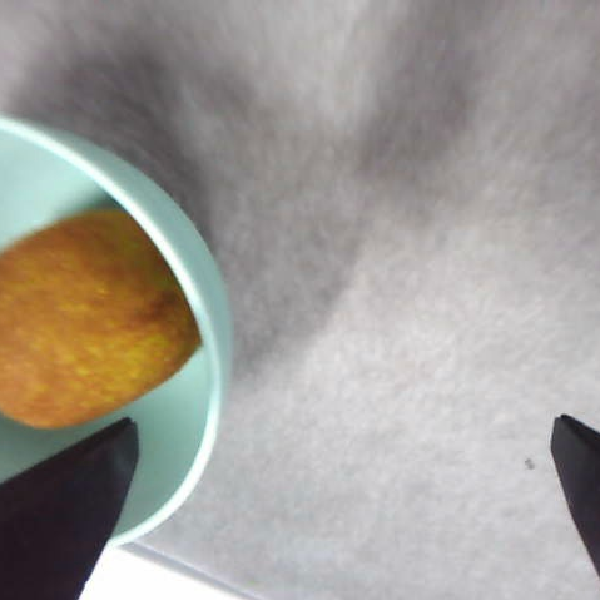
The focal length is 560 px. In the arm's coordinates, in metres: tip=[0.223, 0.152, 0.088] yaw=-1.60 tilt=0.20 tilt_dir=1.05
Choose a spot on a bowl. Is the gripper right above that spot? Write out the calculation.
Bowl: at (13, 175)
Spot straight below the gripper: (381, 337)
Error right in the picture: about -0.109 m
Error up in the picture: about 0.050 m
Picture right, in the arm's axes = (cos(yaw), sin(yaw)) = (cos(-1.60), sin(-1.60)) = (-0.029, -1.000)
Picture up, in the arm's axes = (-sin(yaw), cos(yaw)) = (1.000, -0.029)
Move = error right * picture right + error up * picture up = -0.109 * (-0.029, -1.000) + 0.050 * (1.000, -0.029) = (0.053, 0.108) m
New position = tip + move = (0.223, 0.152) + (0.053, 0.108) = (0.276, 0.260) m
Length of the move = sqrt(0.053^2 + 0.108^2) = 0.120 m
Lined up (within 0.02 m)? 0.120 >= 0.02, so no
